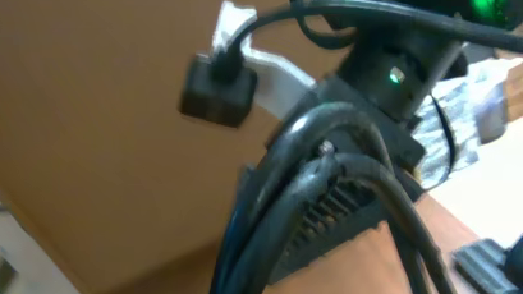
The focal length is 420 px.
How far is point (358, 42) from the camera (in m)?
0.246
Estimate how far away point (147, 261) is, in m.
1.009
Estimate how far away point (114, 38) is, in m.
0.790
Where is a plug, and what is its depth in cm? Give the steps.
Pixel: (220, 86)
Opposite edges: (185, 80), (252, 98)
Apparent span = sqrt((252 - 185)^2 + (98 - 80)^2) = 69 px
Physical span ≈ 3.8 cm
Depth = focal length * physical span / apparent span = 420 * 3.8 / 69 = 23.1 cm
